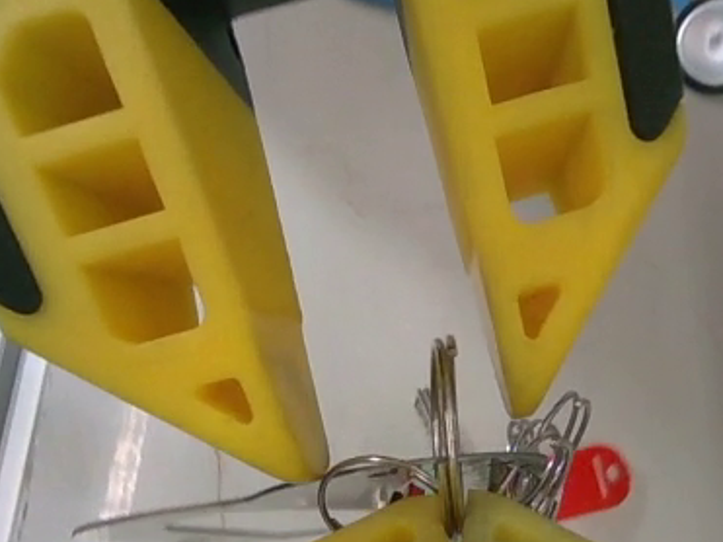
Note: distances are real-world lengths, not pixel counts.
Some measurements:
distance the spot at (458, 10) to the spot at (704, 268) = 253 mm
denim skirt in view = No
the spot at (211, 437) depth value = 87 mm
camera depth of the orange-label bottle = No orange-label bottle visible
range to the red tag = 266 mm
